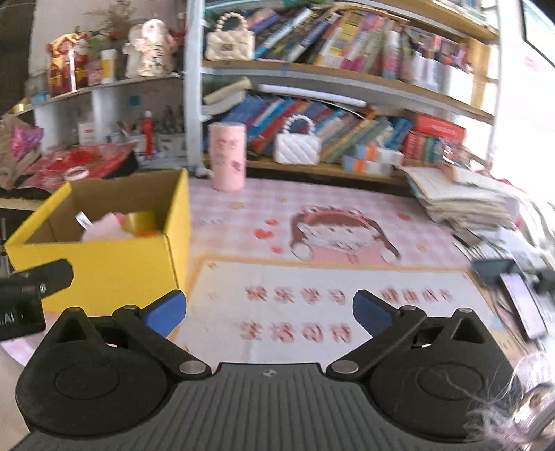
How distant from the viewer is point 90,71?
2.134 feet

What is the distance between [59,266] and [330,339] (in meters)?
0.286

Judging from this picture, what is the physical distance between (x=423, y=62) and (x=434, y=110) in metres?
0.357

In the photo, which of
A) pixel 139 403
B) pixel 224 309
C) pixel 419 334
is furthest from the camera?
pixel 224 309

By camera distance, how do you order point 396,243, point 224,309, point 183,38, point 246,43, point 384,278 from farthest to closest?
point 183,38 → point 246,43 → point 396,243 → point 384,278 → point 224,309

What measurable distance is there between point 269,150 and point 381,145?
0.354 m

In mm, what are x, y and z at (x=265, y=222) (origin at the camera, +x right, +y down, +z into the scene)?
(-5, -17, 521)

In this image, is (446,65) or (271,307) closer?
(271,307)

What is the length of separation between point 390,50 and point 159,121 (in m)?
0.837

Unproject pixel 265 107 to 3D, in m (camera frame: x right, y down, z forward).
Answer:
(-0.007, -0.366, 0.712)

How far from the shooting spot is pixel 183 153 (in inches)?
34.25

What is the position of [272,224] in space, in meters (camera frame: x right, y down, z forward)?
(0.009, -0.012, 0.515)

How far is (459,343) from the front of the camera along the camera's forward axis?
0.178 ft

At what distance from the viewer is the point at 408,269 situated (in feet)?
1.344

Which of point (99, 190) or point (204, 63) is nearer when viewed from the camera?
point (99, 190)

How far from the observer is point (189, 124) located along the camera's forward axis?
2.197ft

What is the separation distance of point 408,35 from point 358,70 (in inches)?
8.34

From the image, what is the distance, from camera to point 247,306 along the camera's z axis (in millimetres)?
330

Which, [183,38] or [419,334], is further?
[183,38]

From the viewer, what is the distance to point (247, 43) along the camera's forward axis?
549 millimetres

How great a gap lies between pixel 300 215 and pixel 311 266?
0.169m

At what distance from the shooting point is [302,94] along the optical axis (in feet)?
2.184

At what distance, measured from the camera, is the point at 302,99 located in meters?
0.693
